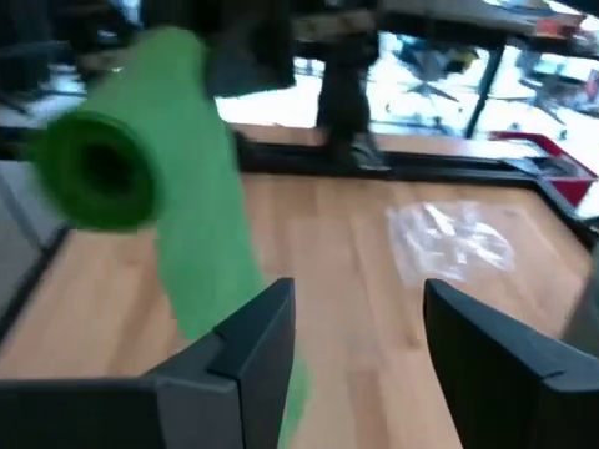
1. Need depth of pixel x=381, y=419 from the camera.
~353 millimetres.
2. Please tell me the depth of pixel x=387, y=203 as seen from the camera.
~628 millimetres.
3. Check whether pixel x=355, y=347 lies at a greater depth than pixel x=497, y=418. Reply YES or NO.
YES.
4. Distance of pixel x=422, y=272 from the lens?
~507 millimetres.
